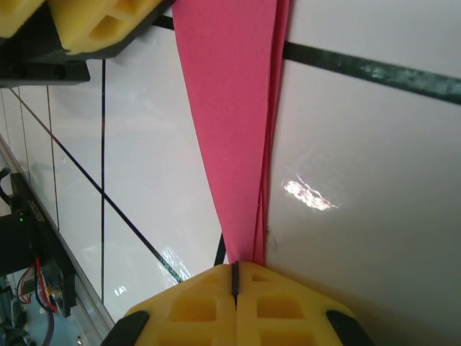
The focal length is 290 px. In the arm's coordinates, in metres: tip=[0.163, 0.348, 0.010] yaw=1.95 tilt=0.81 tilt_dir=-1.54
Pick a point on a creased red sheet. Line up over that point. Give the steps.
Creased red sheet: at (229, 40)
Where the gripper would land: (244, 276)
Error right in the image ≈ 0.000 m
Error up in the image ≈ 0.073 m
Image right, in the arm's axes = (cos(yaw), sin(yaw)) = (cos(1.95), sin(1.95)) = (-0.370, 0.929)
Image up, in the arm's axes = (-sin(yaw), cos(yaw)) = (-0.929, -0.370)
Move = error right * image right + error up * image up = 0.000 * (-0.370, 0.929) + 0.073 * (-0.929, -0.370) = (-0.068, -0.027) m
Goal = tip + move = (0.163, 0.348) + (-0.068, -0.027) = (0.095, 0.321) m
Distance to move = sqrt((-0.068)^2 + (-0.027)^2) = 0.073 m
Lined up already (within 0.02 m)? 0.073 >= 0.02, so no
